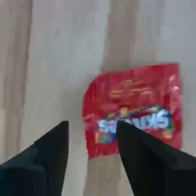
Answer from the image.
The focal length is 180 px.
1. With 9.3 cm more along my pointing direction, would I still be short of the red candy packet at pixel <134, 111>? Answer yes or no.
no
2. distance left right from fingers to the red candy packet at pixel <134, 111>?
Best guess: 3.6 cm to the right.
